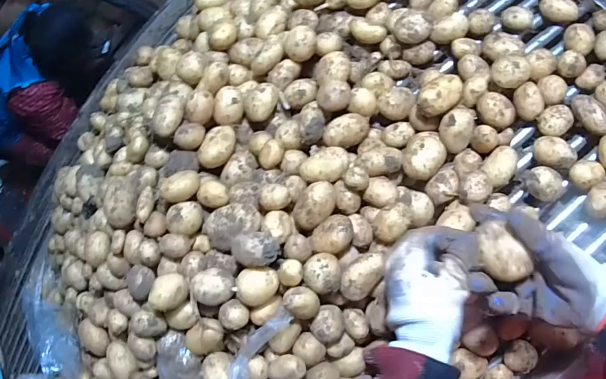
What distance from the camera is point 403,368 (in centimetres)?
33.1

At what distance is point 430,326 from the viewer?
0.349 m

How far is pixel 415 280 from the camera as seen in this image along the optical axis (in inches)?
14.31

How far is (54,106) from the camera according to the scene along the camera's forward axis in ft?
4.038

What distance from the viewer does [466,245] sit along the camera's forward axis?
37.6 centimetres
